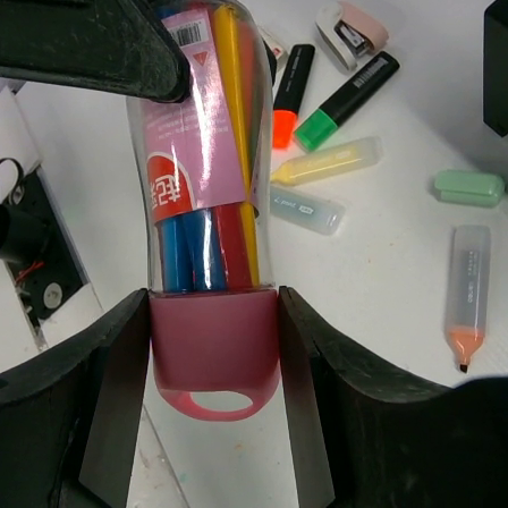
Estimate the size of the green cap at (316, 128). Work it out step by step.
Actual span ≈ 3.4 cm
Opposite edges: (300, 145), (328, 117)
Span in pixels = sqrt((328 - 300)^2 + (145 - 117)^2) = 40 px
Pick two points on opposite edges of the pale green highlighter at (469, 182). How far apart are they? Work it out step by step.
Actual span ≈ 2.4 cm
Opposite edges: (467, 204), (471, 171)
Span in pixels = sqrt((471 - 467)^2 + (204 - 171)^2) = 33 px
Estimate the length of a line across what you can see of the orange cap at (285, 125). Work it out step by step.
Actual span ≈ 3.5 cm
Opposite edges: (285, 110), (285, 147)
Span in pixels = 147 - 110 = 37 px
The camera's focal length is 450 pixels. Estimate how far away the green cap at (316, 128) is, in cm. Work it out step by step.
Distance from the camera = focal length * actual span / span in pixels = 450 * 3.4 / 40 = 38.2 cm
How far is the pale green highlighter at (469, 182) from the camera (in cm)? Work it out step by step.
Distance from the camera = focal length * actual span / span in pixels = 450 * 2.4 / 33 = 32.7 cm
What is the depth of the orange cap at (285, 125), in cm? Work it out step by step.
Distance from the camera = focal length * actual span / span in pixels = 450 * 3.5 / 37 = 42.6 cm
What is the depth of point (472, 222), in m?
0.328
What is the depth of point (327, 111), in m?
0.391
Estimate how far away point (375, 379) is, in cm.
7.4
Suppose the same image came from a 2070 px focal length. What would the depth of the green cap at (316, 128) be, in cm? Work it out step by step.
Distance from the camera = focal length * actual span / span in pixels = 2070 * 3.4 / 40 = 175.9 cm
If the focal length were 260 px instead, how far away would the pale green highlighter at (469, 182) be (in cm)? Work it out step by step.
Distance from the camera = focal length * actual span / span in pixels = 260 * 2.4 / 33 = 18.9 cm
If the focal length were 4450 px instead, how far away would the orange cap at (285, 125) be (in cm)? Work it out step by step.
Distance from the camera = focal length * actual span / span in pixels = 4450 * 3.5 / 37 = 420.9 cm
